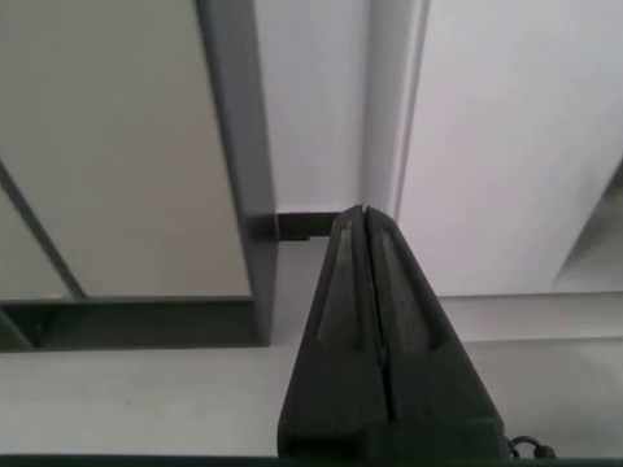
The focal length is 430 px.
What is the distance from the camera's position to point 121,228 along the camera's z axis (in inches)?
19.51

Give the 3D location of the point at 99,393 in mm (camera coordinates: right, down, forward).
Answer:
(-304, 230, 617)

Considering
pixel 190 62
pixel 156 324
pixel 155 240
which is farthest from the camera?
pixel 156 324

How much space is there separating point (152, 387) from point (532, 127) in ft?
1.953

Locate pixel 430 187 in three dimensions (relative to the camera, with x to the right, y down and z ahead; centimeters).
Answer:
(13.0, -5.0, 46.0)

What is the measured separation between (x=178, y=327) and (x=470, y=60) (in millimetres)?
543

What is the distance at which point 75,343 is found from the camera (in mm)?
654

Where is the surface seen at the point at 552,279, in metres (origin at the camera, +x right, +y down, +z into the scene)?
(0.331, 0.063, 0.568)

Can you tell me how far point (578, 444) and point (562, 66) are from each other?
498 millimetres

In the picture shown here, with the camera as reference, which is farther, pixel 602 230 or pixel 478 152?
pixel 602 230

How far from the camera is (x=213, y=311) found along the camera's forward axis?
0.674 meters

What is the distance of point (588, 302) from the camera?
27.03 inches

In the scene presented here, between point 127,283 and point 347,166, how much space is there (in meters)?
0.393

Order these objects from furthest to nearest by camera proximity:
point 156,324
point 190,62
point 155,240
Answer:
point 156,324 > point 155,240 > point 190,62

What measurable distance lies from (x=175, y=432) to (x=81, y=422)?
0.133m

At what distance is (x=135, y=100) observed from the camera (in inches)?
15.41

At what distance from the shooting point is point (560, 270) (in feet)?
1.800

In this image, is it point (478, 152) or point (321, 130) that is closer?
point (478, 152)

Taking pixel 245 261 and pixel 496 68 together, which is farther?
pixel 245 261

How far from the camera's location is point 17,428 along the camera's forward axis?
58.5 cm

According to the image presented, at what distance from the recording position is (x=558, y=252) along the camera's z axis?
0.529m

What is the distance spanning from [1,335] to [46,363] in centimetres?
7.5

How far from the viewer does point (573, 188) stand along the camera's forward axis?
462mm
